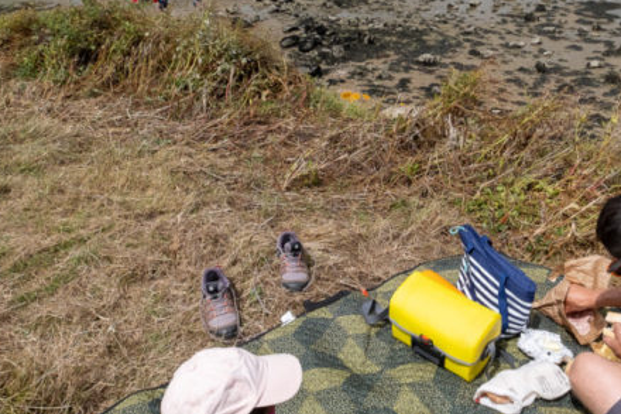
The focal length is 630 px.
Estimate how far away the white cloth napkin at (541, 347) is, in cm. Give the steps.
Endpoints: (516, 343), (574, 354)
True size ≈ 35.7 cm
Apparent size = √((574 - 516)² + (354 - 343)²) = 59 px
Depth = focal length · true size / apparent size = 630 · 35.7 / 59 = 381.2 cm
